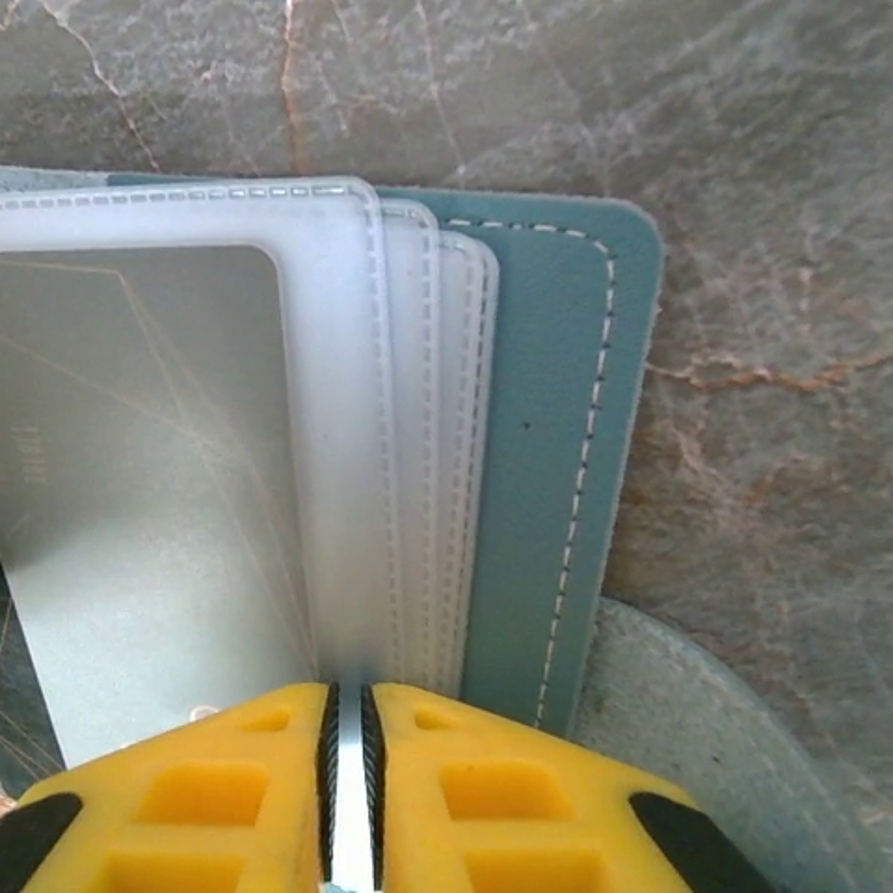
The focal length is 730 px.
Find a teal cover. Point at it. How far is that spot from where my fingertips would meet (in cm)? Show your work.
Where the fingertips would meet: pixel (354, 714), depth: about 9.3 cm
Teal cover: pixel (549, 412), depth: about 7.2 cm
Ahead = object depth - fingertip depth = 7.2 - 9.3 = -2.1 cm
Right of the fingertips: about 1.9 cm
Down from the fingertips: about -3.8 cm
Straight-line distance = sqrt(ahead^2 + right^2 + down^2) = sqrt((-2.1)^2 + 1.9^2 + (-3.8)^2) = 4.7 cm
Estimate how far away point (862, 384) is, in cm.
6.4
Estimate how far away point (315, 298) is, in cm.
7.2
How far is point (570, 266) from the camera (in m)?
0.067
